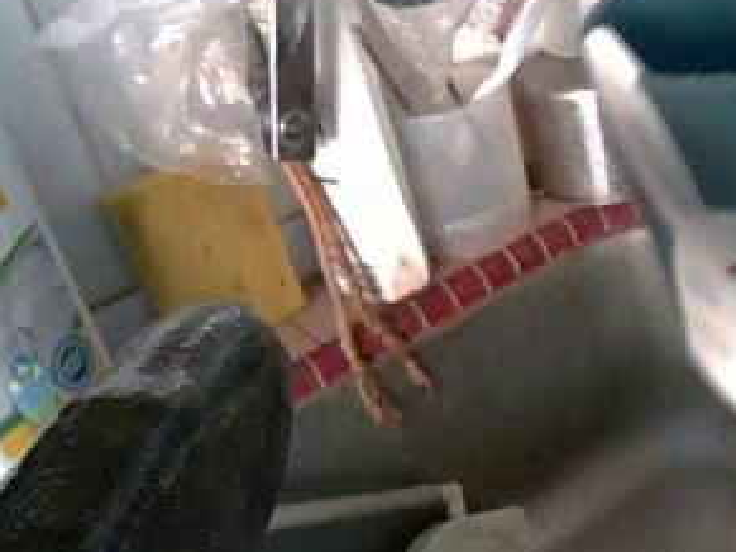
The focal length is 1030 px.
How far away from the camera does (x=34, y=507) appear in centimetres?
6.9

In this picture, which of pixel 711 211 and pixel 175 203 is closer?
pixel 711 211

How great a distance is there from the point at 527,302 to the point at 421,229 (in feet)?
0.226

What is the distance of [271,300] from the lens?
0.505 meters

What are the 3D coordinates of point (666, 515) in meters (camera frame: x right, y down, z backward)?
(0.165, 0.133, -0.543)

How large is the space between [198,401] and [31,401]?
1.098 feet

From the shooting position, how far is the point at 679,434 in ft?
1.857

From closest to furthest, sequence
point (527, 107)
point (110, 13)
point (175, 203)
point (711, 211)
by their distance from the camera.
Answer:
point (711, 211)
point (110, 13)
point (175, 203)
point (527, 107)

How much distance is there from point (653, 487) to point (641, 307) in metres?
0.104

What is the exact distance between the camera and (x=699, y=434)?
56.2 centimetres

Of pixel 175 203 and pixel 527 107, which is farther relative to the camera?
pixel 527 107

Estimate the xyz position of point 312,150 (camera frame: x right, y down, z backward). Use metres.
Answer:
(-0.022, -0.054, -0.444)

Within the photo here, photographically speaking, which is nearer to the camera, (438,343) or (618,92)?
(618,92)

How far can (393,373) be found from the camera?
1.616 ft

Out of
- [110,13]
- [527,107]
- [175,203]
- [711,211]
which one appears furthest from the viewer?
[527,107]

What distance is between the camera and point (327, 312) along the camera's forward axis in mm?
509

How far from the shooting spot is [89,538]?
2.63 inches

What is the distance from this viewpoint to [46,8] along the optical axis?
1.505ft

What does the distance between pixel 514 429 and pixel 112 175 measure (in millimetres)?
236

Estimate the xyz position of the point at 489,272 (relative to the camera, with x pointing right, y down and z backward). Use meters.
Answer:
(0.063, -0.002, -0.521)

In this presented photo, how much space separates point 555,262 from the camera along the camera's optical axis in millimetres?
528

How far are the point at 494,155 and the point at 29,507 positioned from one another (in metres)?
0.463

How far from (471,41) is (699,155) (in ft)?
1.006
